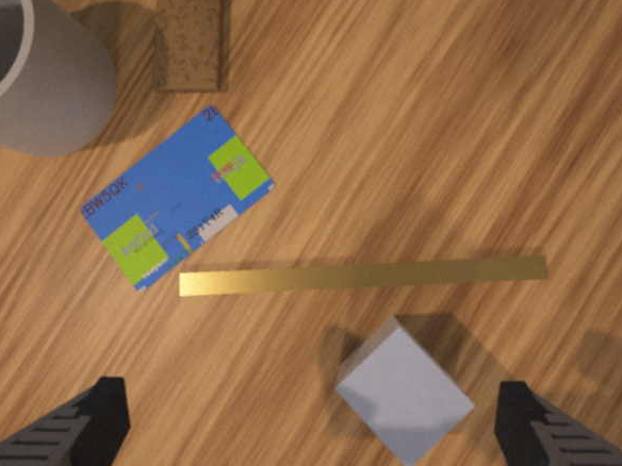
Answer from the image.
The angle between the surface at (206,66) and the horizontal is 0°.
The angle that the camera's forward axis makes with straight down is 6°.
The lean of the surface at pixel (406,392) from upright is 90°.
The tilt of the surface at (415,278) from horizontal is 0°.
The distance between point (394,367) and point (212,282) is 0.10 meters.
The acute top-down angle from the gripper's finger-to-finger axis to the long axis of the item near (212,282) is 3°.
